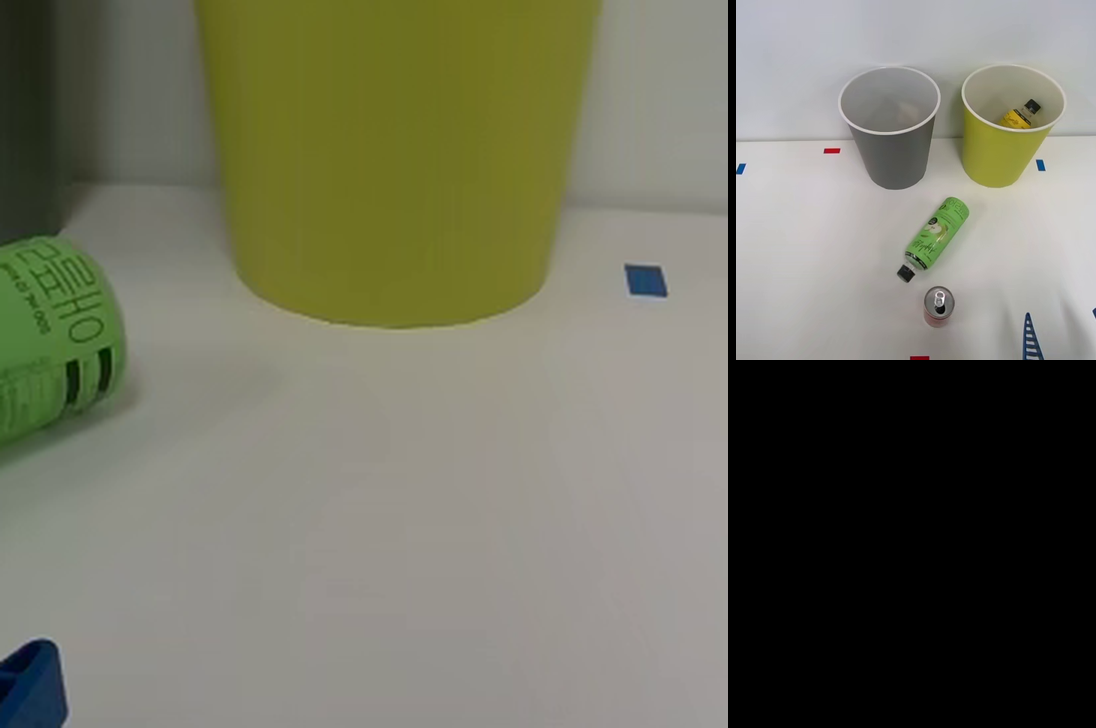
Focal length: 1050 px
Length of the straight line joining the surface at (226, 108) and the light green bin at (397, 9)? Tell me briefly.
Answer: Around 3.8 inches, point to point.
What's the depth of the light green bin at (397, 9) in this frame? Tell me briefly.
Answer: 15.3 inches, roughly.
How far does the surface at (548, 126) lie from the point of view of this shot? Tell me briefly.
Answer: Roughly 17.4 inches from the viewpoint.
